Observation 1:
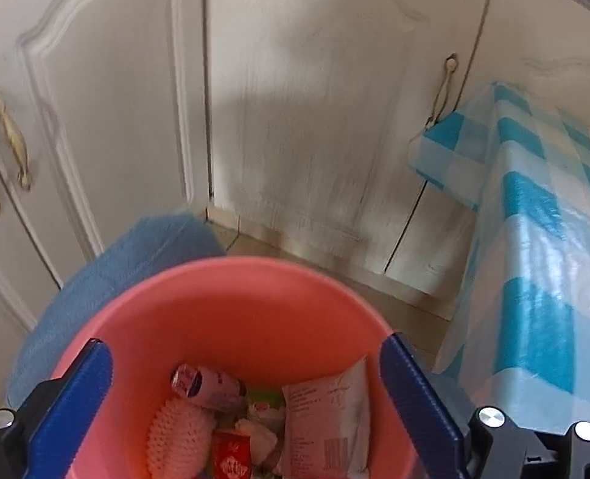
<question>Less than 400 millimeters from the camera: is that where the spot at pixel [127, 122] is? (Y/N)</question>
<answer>N</answer>
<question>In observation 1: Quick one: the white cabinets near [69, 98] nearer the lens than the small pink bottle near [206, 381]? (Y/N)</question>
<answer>N</answer>
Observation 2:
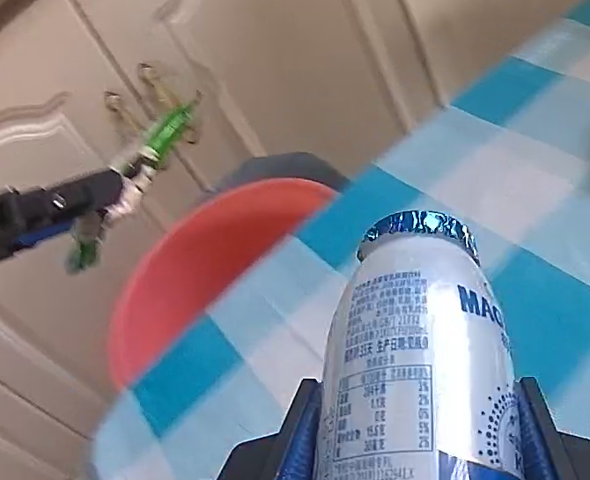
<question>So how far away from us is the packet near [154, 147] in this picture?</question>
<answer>~287 millimeters</answer>
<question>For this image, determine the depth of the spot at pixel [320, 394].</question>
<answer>~107 millimeters</answer>
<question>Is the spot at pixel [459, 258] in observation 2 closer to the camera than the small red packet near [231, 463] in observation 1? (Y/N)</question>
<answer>Y</answer>
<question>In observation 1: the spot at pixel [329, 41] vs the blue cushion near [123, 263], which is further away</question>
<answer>the spot at pixel [329, 41]</answer>
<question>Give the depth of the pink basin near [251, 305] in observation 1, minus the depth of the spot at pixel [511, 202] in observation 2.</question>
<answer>51 millimeters</answer>
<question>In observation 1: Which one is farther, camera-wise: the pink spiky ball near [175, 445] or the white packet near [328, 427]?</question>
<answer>the pink spiky ball</answer>
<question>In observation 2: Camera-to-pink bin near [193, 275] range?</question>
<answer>~493 millimeters</answer>
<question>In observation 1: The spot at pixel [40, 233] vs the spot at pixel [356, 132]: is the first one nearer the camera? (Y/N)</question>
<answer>Y</answer>
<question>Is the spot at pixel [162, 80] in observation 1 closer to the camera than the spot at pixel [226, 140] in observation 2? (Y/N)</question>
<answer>Y</answer>
